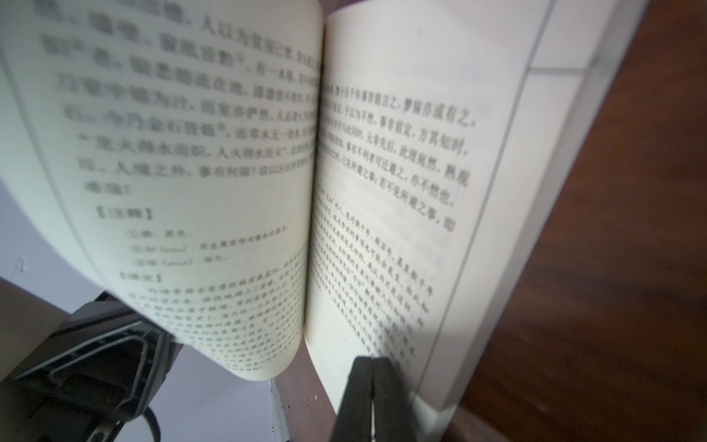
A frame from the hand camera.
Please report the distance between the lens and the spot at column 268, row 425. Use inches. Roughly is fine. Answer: Approximately 23 in
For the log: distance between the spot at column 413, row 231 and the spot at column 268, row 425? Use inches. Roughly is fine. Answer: Approximately 29 in
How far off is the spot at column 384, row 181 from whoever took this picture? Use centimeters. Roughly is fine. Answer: Approximately 8 cm
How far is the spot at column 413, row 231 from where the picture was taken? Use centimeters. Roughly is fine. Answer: Approximately 7 cm
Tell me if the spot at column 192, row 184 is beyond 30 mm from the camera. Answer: Yes
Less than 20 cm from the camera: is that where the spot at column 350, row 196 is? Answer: Yes
